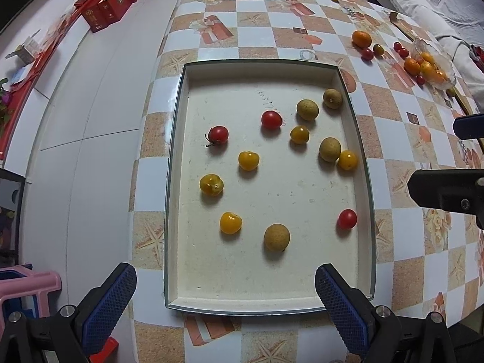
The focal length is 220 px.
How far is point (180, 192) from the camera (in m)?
0.241
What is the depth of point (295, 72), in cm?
24.9
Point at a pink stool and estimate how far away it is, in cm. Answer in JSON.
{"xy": [46, 283], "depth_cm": 73.2}
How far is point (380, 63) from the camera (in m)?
0.259
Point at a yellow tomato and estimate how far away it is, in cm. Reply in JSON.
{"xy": [230, 223], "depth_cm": 21.1}
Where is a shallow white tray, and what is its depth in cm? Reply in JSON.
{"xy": [214, 272], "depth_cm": 22.1}
